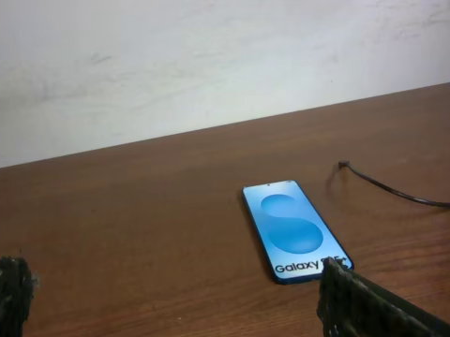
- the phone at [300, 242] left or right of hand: right
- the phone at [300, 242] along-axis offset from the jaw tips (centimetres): 18.1
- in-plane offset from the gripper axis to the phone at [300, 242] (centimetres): right by 12.5, then down by 13.7
